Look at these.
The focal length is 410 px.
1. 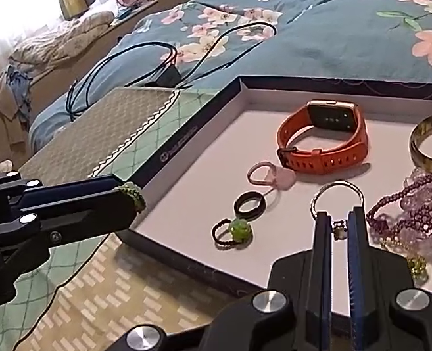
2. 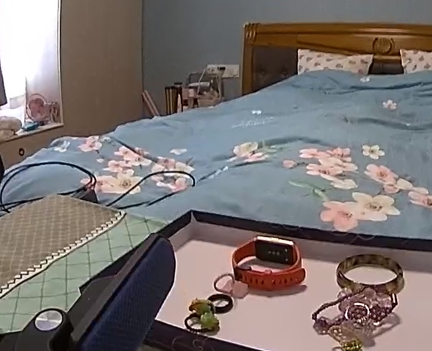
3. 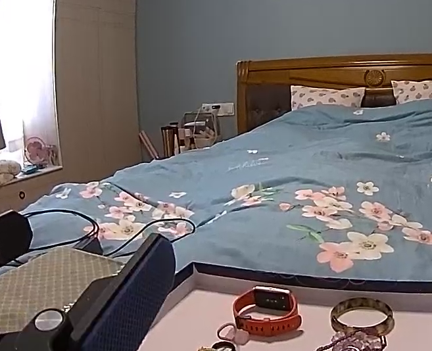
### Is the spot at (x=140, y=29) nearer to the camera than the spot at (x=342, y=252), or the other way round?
spot at (x=342, y=252)

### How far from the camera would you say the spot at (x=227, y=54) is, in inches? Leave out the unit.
107.5

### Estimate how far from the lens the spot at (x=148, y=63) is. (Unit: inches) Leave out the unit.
122.2

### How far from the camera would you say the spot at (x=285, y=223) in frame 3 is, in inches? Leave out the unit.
30.5

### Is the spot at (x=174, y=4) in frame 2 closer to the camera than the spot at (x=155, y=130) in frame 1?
No

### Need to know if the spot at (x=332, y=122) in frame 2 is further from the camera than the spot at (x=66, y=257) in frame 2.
Yes

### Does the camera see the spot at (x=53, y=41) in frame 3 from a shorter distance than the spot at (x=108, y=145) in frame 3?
Yes

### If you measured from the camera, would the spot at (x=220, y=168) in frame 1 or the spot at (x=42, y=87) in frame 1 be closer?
spot at (x=220, y=168) in frame 1

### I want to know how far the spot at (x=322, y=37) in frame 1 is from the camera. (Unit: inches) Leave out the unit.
22.3

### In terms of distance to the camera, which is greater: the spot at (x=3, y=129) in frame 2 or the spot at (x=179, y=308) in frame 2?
spot at (x=3, y=129) in frame 2

